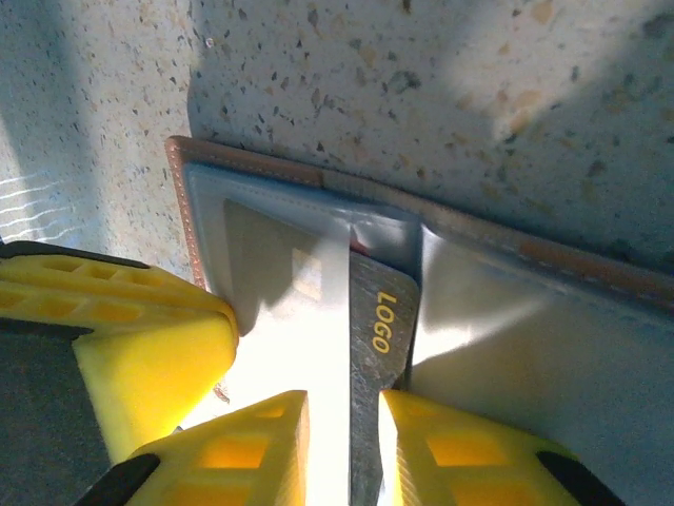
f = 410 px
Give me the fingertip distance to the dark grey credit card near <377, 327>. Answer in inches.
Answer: 0.9
